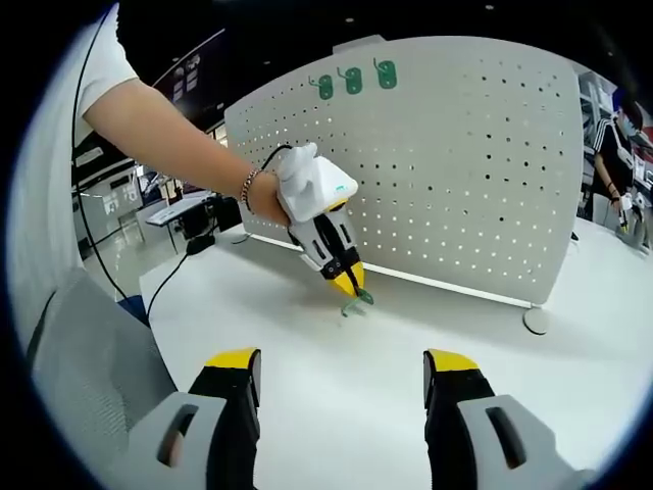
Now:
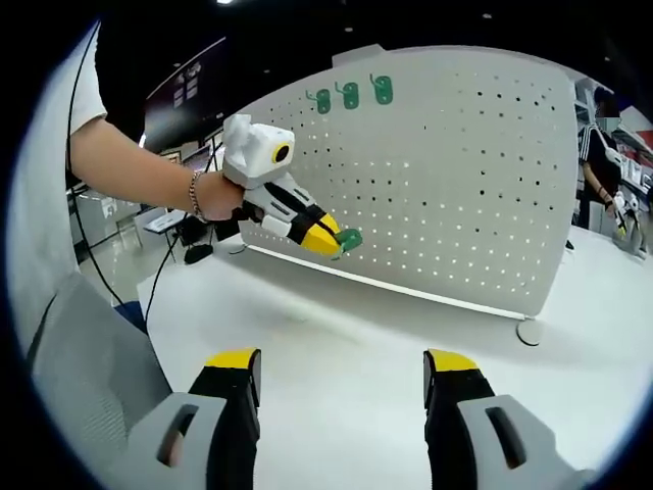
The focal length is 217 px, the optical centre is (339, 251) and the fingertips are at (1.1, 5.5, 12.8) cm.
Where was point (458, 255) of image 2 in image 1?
[464, 241]
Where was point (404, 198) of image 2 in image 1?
[409, 183]
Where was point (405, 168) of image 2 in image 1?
[410, 153]
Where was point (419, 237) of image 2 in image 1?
[425, 222]
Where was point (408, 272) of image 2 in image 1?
[414, 258]
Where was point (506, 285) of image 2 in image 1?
[513, 272]
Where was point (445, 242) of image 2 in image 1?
[451, 228]
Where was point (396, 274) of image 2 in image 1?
[401, 260]
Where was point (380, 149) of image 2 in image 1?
[384, 134]
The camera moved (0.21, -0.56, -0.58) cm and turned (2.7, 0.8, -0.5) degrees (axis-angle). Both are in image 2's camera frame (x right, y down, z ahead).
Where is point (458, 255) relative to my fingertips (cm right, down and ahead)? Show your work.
Match in image 1: (464, 241)
Lens distortion: too large to triangulate
Estimated depth ≈ 27.3 cm
Right of the camera ≈ 16.9 cm
Down from the camera ≈ 0.7 cm
From the fingertips = (right, down, depth) - fingertips = (16.9, 0.7, 27.3) - (1.1, 5.5, 12.8) = (15.8, -4.8, 14.5) cm
Between the fingers? no
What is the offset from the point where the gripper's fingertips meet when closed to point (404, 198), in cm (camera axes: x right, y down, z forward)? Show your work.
Match in image 1: (409, 183)
Lens distortion: small
With the camera's turn undone = (409, 183) rotated by (-2.7, -0.8, 0.5) degrees = (405, 195)
Parallax in y = 195 - 198 = -3 px, too small to triangulate
Estimated depth ≈ 28.8 cm
Right of the camera ≈ 9.2 cm
Down from the camera ≈ -7.4 cm
From the fingertips = (right, down, depth) - fingertips = (9.2, -7.4, 28.8) - (1.1, 5.5, 12.8) = (8.1, -12.9, 16.0) cm
Between the fingers? no
